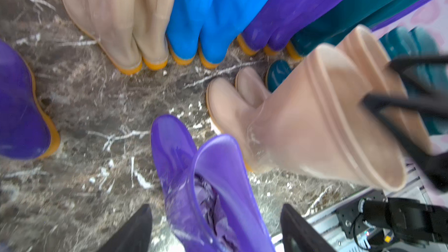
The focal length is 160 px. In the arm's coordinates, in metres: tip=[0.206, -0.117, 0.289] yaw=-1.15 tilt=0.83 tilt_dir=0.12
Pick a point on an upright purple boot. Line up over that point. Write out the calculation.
Upright purple boot: at (174, 150)
Going straight down, the gripper lands at: (175, 186)
Gap right in the picture: about -0.010 m
Gap up in the picture: about 0.065 m
Picture right, in the arm's axes = (cos(yaw), sin(yaw)) = (cos(-1.15), sin(-1.15)) = (0.408, -0.913)
Picture up, in the arm's axes = (-sin(yaw), cos(yaw)) = (0.913, 0.408)
Move = gap right * picture right + gap up * picture up = -0.010 * (0.408, -0.913) + 0.065 * (0.913, 0.408) = (0.055, 0.036) m
Target = tip + move = (0.206, -0.117) + (0.055, 0.036) = (0.261, -0.081) m
Distance to move = sqrt(0.055^2 + 0.036^2) = 0.066 m
Lined up already (within 0.02 m)? 0.066 >= 0.02, so no
